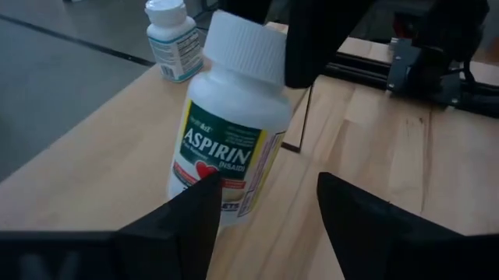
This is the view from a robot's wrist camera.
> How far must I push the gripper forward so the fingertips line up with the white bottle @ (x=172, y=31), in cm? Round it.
about 18 centimetres
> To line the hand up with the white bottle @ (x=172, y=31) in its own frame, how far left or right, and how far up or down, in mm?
91 millimetres to the left; 74 millimetres up
